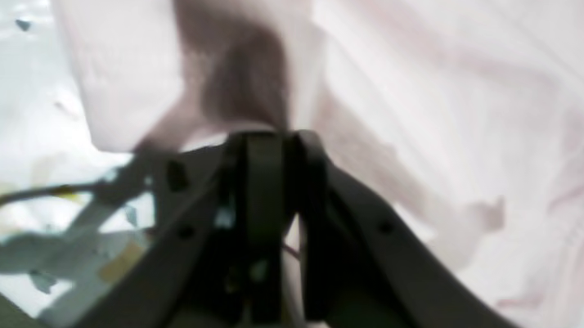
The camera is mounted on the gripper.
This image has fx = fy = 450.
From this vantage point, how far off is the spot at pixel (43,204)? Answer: Roughly 15.1 centimetres from the viewpoint.
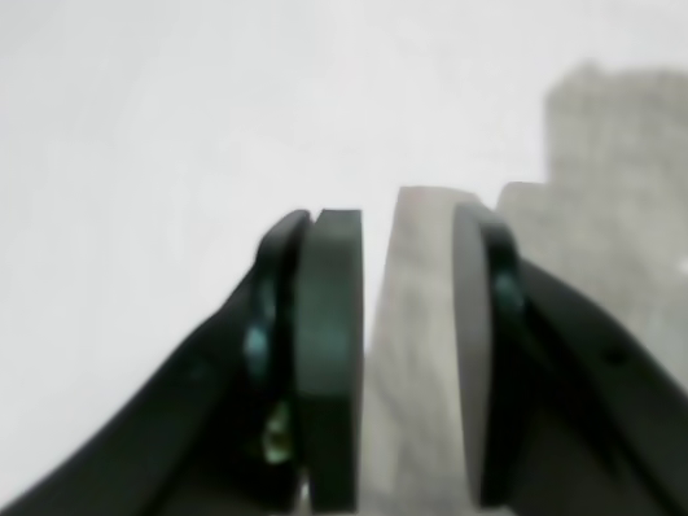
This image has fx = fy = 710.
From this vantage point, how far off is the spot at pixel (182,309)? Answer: Roughly 18.5 centimetres from the viewpoint.
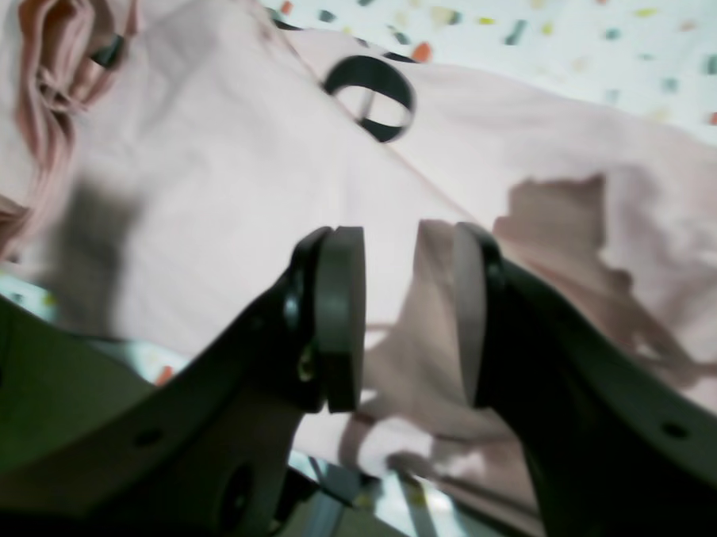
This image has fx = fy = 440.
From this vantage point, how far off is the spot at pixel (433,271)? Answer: Roughly 22.3 centimetres from the viewpoint.
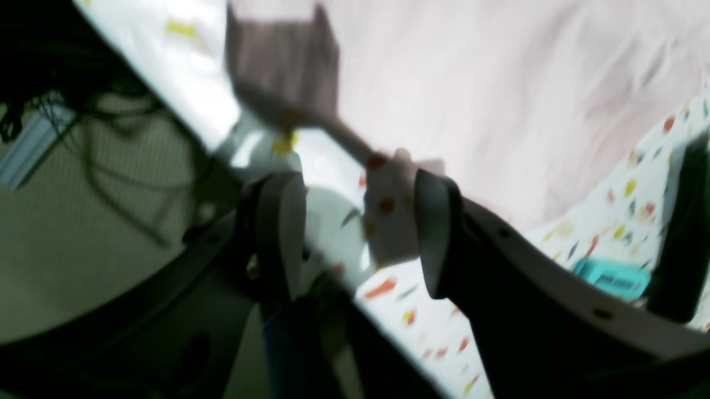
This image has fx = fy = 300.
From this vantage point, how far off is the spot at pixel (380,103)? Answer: Roughly 14.3 centimetres from the viewpoint.
